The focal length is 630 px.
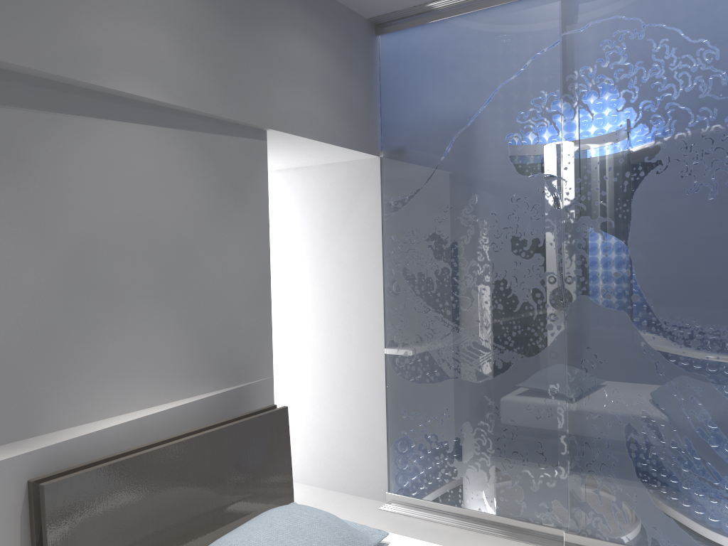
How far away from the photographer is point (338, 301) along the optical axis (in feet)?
12.5

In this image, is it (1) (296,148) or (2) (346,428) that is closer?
(1) (296,148)

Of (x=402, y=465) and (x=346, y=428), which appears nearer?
(x=402, y=465)

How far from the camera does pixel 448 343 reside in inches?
133

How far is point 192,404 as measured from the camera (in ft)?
7.73

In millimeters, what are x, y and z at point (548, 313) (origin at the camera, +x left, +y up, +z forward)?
(-903, -200, 3087)

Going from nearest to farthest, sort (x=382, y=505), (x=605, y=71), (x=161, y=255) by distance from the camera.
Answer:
(x=161, y=255)
(x=605, y=71)
(x=382, y=505)

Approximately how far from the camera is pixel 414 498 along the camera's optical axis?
3.53 m

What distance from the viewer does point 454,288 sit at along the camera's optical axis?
11.0ft

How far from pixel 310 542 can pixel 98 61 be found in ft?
5.48

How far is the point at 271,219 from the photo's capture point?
4075mm

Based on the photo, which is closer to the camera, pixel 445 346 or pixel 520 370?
pixel 520 370

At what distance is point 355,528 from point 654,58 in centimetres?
232

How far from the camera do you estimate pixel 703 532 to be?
2723 mm

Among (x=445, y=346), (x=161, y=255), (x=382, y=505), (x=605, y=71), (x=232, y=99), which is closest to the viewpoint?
(x=161, y=255)

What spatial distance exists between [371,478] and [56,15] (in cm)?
285

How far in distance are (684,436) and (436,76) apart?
213 centimetres

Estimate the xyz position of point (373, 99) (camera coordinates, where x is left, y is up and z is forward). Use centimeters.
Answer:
(-5, 98, 355)

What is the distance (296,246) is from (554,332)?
5.52 feet

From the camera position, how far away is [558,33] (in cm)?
302

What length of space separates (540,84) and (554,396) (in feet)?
5.00

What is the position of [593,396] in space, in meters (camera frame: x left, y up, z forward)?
(-1.08, -0.58, 2.96)

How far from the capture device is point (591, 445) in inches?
117
